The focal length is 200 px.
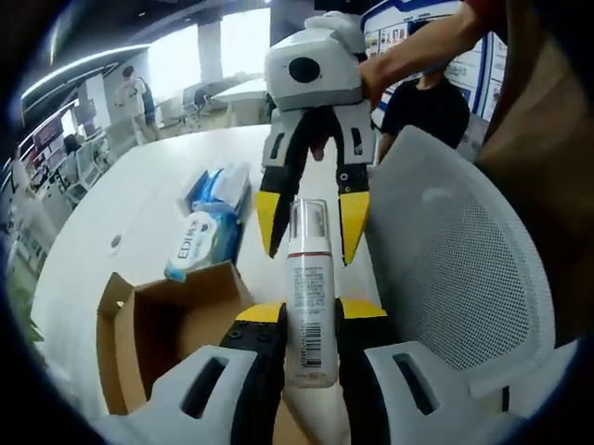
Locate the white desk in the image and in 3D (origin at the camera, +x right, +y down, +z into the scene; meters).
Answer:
[139, 199], at (-0.503, -0.048, 0.438)

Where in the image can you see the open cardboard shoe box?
(148, 329)

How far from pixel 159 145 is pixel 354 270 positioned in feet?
3.473

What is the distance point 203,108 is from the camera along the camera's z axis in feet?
11.194

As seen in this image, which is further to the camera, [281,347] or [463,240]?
[463,240]

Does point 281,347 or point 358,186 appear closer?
point 281,347

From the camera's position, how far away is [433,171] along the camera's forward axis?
25.4 centimetres

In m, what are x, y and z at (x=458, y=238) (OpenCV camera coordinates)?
(0.200, 0.030, 0.198)

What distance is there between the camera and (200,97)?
10.698ft

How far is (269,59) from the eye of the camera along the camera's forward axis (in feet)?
0.362

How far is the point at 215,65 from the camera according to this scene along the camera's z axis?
124.81 inches

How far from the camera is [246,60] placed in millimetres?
3205

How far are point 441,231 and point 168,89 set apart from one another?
5564 mm

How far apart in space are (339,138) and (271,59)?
8.4 centimetres

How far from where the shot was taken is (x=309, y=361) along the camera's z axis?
8.3cm

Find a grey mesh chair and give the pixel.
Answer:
[455, 269]

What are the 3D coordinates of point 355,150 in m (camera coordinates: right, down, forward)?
(0.037, -0.048, 0.136)

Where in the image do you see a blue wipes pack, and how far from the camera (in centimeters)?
(204,243), 26.2 centimeters

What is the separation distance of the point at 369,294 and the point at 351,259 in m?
0.195

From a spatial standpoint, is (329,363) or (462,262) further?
(462,262)

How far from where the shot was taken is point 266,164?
15.5 centimetres
